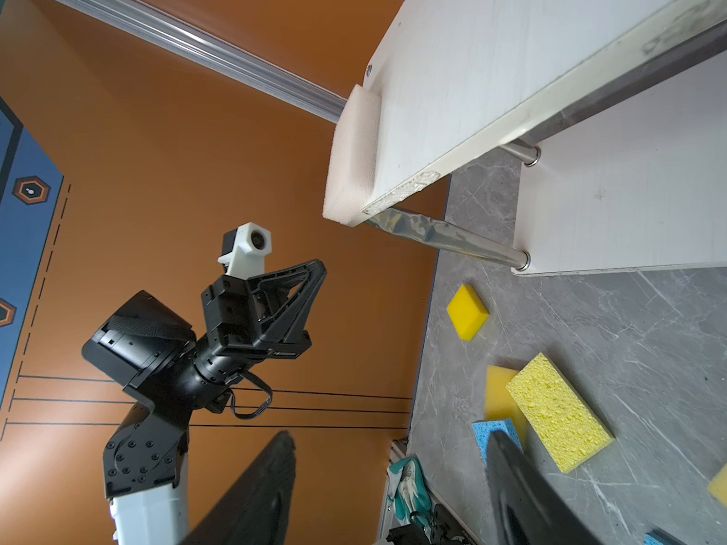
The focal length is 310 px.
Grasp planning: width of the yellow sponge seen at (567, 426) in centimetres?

about 7.4 centimetres

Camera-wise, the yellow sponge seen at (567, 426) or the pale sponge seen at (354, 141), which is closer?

the pale sponge

